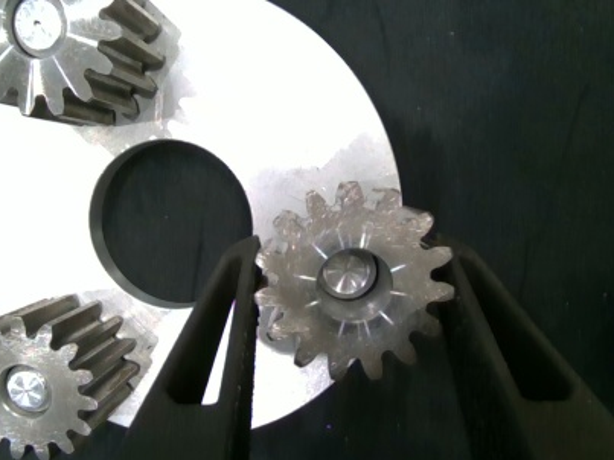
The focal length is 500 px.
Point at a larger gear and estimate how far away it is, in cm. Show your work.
Pixel: (348, 264)
Edges: (351, 183), (357, 358)
Size in the image = sqrt((357 - 351)^2 + (358 - 183)^2) = 175 px
Physical size ≈ 3.6 cm
Distance = focal length * physical size / size in the image = 500 * 3.6 / 175 = 10.3 cm
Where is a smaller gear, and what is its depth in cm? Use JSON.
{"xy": [46, 370], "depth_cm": 13.0}
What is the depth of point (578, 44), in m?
0.13
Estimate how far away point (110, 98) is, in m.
0.12
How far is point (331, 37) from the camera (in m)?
0.14
